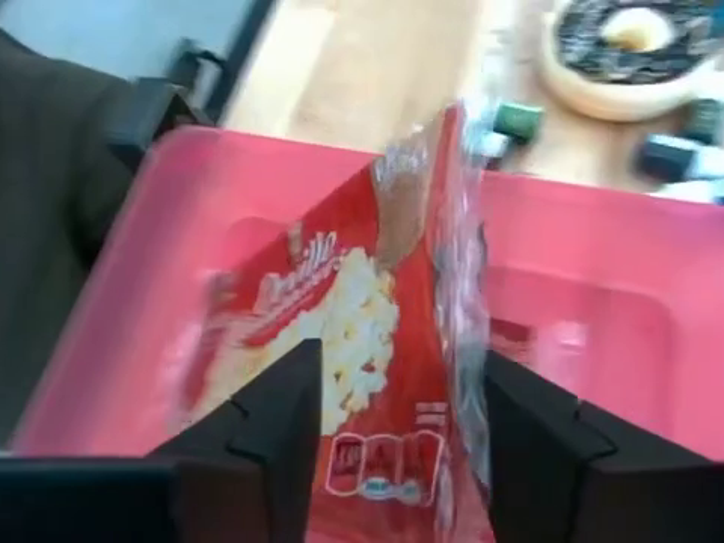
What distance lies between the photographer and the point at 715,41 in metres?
0.25

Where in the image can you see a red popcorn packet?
(382, 347)

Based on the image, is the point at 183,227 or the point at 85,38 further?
the point at 85,38

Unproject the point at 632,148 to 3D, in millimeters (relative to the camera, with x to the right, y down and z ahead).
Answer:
(142, -65, 263)

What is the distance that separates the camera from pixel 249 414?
0.07m

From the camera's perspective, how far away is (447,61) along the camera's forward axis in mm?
300

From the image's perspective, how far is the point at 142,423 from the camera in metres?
0.23

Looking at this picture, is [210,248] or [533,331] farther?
[210,248]

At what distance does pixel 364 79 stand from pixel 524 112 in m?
0.10

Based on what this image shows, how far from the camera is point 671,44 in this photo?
0.25 meters

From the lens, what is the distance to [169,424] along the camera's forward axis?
22.8 cm

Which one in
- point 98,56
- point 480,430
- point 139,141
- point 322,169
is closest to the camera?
point 480,430

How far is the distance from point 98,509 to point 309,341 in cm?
7.0

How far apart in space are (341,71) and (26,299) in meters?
0.44

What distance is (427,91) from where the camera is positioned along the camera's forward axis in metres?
0.29

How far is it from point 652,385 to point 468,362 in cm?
16.9

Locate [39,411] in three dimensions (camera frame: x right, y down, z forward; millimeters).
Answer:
(-125, 54, 181)

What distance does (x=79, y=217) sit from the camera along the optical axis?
57.5 cm
